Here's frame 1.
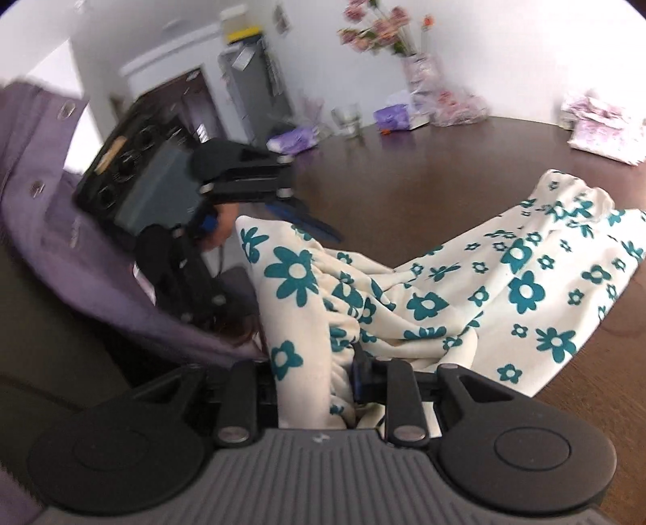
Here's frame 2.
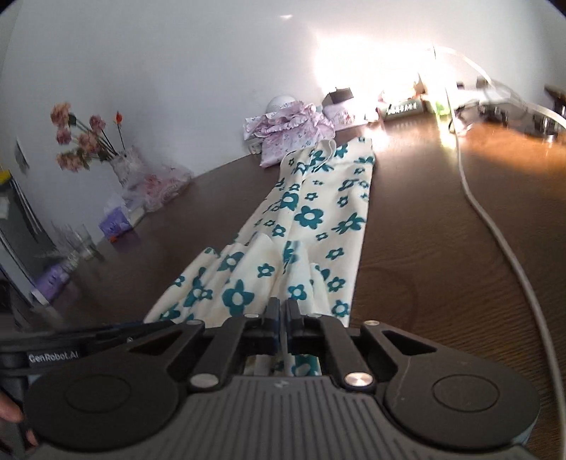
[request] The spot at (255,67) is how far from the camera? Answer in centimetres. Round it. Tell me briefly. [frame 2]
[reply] I'd estimate 63 cm.
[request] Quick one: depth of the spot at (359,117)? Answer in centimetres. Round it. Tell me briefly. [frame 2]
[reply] 57 cm.
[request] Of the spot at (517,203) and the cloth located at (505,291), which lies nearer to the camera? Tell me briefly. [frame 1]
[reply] The nearer one is the cloth located at (505,291).
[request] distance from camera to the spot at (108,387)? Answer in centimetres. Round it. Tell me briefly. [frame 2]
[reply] It's 4 cm away.
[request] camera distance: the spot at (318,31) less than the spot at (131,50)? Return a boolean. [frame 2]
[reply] True
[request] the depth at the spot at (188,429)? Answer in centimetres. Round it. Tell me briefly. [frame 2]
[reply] Maybe 4 cm.
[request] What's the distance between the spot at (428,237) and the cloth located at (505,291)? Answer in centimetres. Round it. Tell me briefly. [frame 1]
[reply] Straight line: 14 cm.
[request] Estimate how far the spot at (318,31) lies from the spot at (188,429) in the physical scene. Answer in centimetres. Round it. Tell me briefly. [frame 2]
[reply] Just about 75 cm.
